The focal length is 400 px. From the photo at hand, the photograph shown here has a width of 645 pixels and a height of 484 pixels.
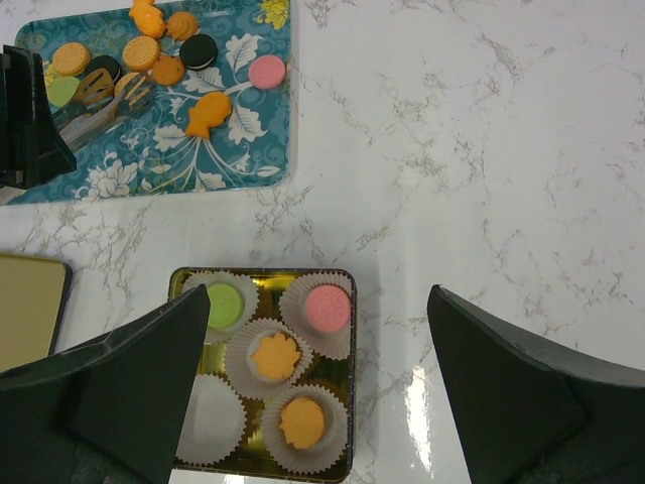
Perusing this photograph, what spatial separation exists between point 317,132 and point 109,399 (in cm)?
39.3

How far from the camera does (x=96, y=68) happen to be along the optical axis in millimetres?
488

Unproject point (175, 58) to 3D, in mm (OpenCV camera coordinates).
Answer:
(-178, -226, 480)

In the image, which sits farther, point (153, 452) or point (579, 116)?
point (579, 116)

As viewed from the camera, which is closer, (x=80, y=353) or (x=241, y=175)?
(x=80, y=353)

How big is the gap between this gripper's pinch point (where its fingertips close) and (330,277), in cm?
22.0

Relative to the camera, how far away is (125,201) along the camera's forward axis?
45.2cm

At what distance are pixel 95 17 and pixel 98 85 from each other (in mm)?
134

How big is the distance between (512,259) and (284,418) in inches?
10.18

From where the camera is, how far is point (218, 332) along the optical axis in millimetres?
378

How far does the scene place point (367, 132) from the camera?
43.1 centimetres

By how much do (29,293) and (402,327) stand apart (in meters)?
0.407

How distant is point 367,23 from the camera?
0.468m

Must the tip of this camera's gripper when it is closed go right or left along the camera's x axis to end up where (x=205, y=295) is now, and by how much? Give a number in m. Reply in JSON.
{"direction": "left", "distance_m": 0.042}

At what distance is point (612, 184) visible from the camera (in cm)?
38.1

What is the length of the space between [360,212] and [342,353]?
0.475 feet

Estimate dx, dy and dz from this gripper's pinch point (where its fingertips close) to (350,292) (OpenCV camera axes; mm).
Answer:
(30, 26, 221)

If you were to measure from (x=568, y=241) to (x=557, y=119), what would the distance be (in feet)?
0.431

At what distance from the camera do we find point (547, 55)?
0.425 metres

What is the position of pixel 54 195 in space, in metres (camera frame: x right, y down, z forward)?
(-0.316, -0.057, 0.464)

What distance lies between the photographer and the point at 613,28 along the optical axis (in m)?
0.423

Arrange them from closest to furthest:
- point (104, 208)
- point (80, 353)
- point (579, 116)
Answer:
point (80, 353)
point (579, 116)
point (104, 208)

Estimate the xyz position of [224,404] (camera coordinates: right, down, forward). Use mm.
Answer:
(-86, 145, 351)

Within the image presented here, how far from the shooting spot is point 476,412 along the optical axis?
0.105 meters

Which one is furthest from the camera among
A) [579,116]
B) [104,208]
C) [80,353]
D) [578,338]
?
[104,208]

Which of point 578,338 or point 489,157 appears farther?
point 489,157

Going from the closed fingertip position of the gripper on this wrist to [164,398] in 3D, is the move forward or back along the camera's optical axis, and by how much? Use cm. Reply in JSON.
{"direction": "back", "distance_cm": 4.0}
